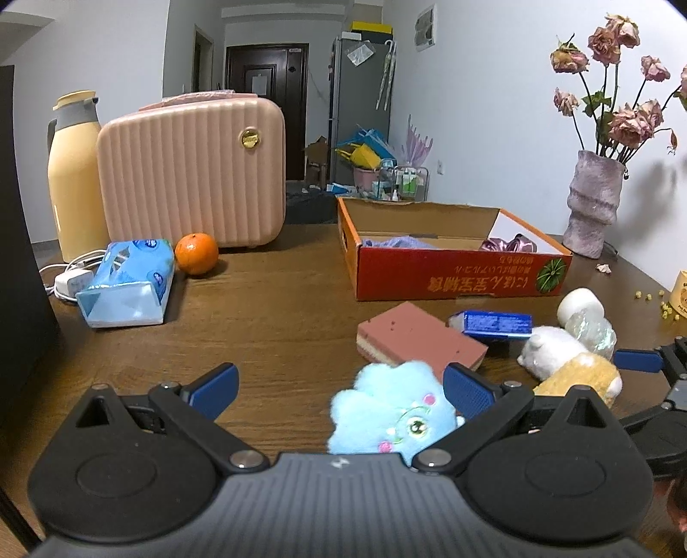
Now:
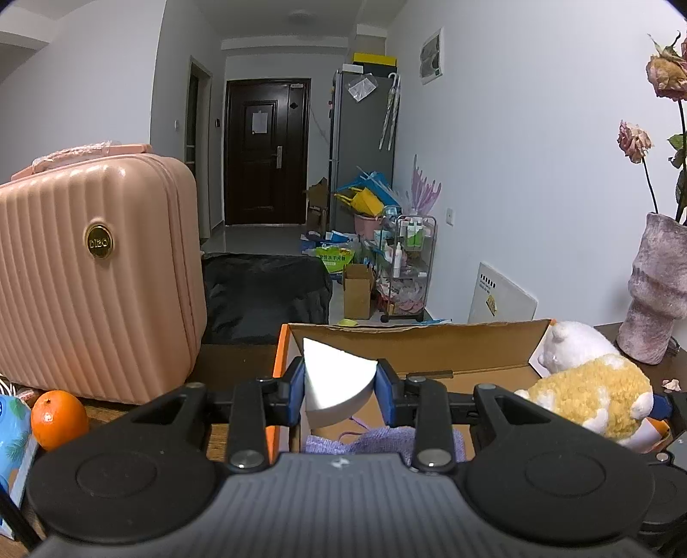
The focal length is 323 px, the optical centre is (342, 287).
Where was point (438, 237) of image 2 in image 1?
[429, 186]
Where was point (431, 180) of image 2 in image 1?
[424, 136]
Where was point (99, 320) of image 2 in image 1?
[239, 186]
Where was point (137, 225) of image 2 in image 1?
[274, 132]
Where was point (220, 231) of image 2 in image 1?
hidden
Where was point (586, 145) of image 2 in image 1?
[549, 107]
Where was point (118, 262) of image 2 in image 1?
[260, 151]
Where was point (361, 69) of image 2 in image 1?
[359, 36]
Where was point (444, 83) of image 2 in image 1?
[436, 52]
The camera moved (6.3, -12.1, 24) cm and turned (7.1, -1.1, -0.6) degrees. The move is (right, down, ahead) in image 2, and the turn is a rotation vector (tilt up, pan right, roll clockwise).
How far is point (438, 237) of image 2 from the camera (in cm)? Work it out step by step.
In image 1: (429, 186)
Lens distortion: small
With the camera's turn undone = (429, 186) rotated by (-7.1, 1.1, 0.6) degrees = (434, 229)
Parallax in y = 229 - 237 = -8 px, too small to triangulate
Estimated depth ≈ 183.4 cm
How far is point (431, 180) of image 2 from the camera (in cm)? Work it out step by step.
In image 1: (424, 136)
Lens distortion: too large to triangulate
Estimated depth ≈ 190.1 cm
